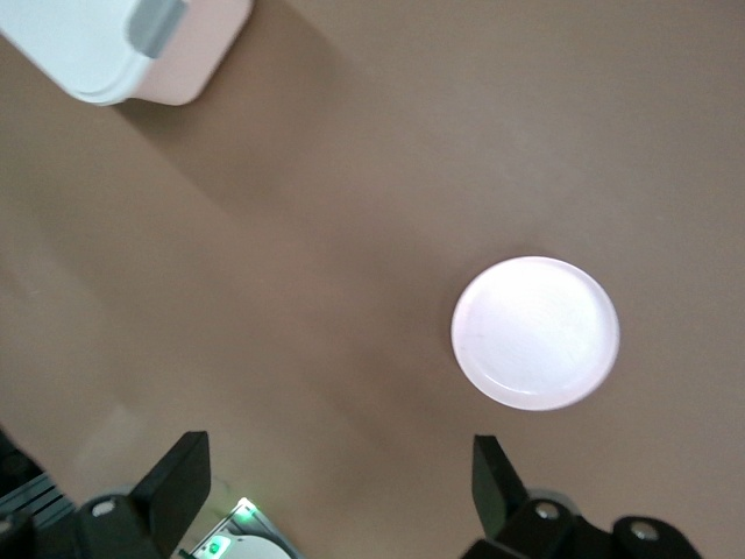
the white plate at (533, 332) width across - 18.9 cm.
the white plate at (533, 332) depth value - 54.2 cm.
